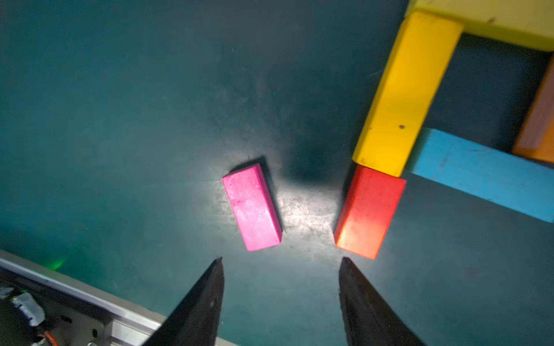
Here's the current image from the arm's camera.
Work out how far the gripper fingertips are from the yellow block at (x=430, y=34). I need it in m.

0.159m

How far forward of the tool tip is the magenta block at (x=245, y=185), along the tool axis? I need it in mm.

62mm

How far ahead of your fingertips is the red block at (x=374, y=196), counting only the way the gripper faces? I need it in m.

0.051m

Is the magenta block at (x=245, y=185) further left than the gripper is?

Yes

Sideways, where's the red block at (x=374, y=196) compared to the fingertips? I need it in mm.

67mm to the right

